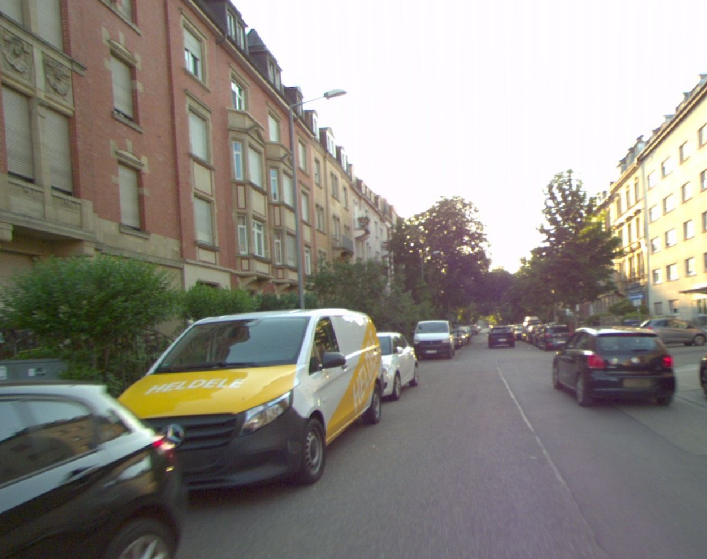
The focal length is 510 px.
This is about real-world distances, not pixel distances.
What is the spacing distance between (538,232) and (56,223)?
2261cm

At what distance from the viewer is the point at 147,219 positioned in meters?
21.0

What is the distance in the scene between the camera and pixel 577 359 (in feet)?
28.6

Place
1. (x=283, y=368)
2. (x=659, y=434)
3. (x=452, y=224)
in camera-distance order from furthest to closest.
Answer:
(x=452, y=224) → (x=659, y=434) → (x=283, y=368)

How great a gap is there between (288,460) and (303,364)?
1209 millimetres

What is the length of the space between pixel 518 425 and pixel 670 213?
37715 mm

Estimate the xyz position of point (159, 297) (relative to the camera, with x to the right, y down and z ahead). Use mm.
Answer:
(-2888, 345, 9388)

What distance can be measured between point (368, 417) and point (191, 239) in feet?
54.9

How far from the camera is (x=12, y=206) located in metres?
14.4

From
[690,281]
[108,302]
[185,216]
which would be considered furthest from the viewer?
[690,281]

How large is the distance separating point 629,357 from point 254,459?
22.7 ft

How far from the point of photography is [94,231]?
18.0m

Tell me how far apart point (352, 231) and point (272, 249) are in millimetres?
18495

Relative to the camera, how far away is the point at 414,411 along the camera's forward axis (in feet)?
33.0

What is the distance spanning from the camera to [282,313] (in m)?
15.6

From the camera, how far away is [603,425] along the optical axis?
23.6ft

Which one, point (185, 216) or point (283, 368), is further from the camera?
point (185, 216)

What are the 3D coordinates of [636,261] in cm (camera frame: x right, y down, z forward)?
(2787, -220, 4624)

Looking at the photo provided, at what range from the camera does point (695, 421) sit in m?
7.05

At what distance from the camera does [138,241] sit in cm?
2034

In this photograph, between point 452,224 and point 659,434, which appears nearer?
point 659,434

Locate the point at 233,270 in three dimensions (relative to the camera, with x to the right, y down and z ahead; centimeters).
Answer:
(-511, -30, 2658)

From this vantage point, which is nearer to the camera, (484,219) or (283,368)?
(283,368)
